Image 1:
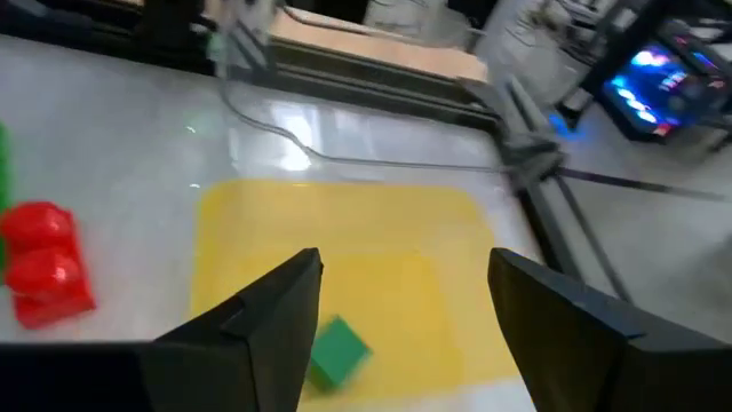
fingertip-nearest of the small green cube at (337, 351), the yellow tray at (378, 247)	The small green cube.
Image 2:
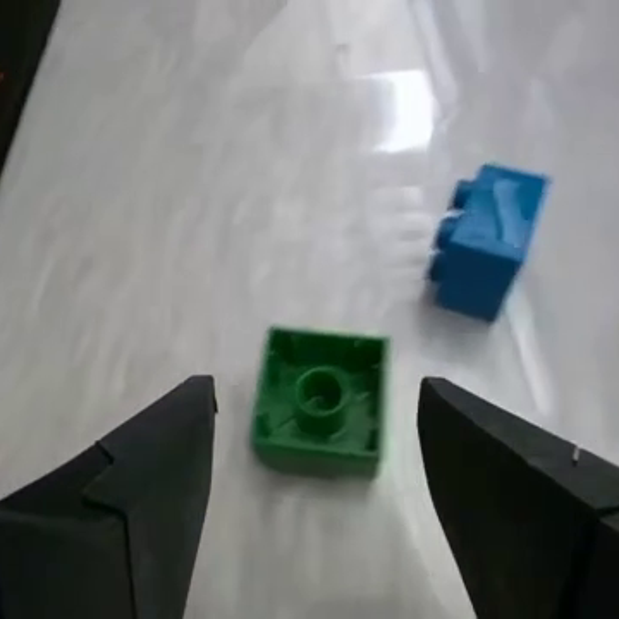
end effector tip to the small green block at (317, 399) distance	3.6 centimeters.
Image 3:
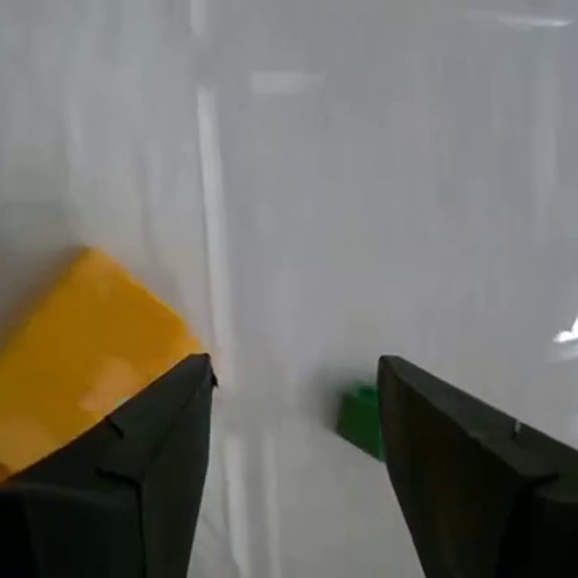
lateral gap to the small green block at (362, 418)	3.6 centimeters to the right.
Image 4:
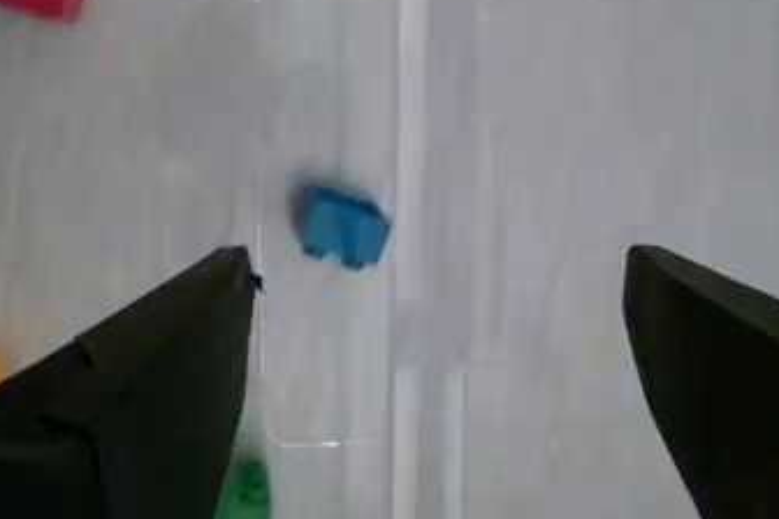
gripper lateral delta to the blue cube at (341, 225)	1.7 centimeters to the left.
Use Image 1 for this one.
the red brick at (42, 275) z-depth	18.6 centimeters.
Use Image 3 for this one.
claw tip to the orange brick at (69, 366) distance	7.9 centimeters.
